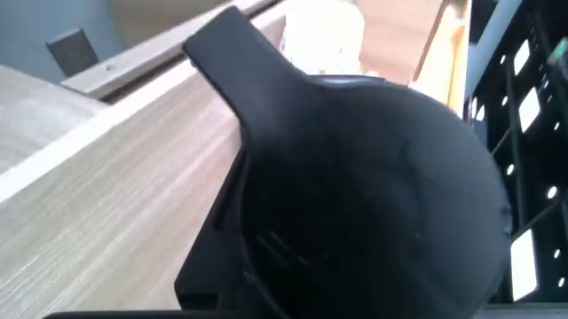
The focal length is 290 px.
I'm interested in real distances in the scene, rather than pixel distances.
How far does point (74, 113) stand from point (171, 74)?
0.109 metres

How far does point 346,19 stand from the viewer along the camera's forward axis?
50.9 cm

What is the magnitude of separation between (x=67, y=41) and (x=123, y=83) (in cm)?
71.6

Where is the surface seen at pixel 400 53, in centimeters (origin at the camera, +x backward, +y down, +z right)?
(-92.1, -33.9, 37.6)

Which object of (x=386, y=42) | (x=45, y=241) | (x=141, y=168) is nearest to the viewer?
(x=45, y=241)

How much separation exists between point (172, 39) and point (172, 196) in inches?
9.71

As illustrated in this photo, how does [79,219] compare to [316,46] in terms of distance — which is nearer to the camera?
[79,219]

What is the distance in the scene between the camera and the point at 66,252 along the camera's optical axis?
0.886 ft

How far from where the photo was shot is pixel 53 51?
818 mm

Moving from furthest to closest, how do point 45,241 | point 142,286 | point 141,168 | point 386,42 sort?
1. point 386,42
2. point 142,286
3. point 141,168
4. point 45,241

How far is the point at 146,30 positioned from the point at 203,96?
0.648 metres

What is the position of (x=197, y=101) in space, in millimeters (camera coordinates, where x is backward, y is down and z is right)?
(-376, -75, -111)

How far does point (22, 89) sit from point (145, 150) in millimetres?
180

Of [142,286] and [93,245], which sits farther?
[142,286]

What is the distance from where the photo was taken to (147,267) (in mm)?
393

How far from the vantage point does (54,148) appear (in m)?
0.244

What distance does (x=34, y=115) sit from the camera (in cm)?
29.9

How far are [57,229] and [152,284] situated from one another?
20.4 centimetres

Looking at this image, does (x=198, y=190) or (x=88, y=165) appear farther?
(x=198, y=190)

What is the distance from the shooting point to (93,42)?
912mm

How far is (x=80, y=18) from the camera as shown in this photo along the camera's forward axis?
0.859 metres

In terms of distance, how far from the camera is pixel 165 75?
0.340 metres

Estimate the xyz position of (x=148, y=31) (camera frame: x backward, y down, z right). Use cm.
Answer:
(-86.6, -38.6, -40.5)
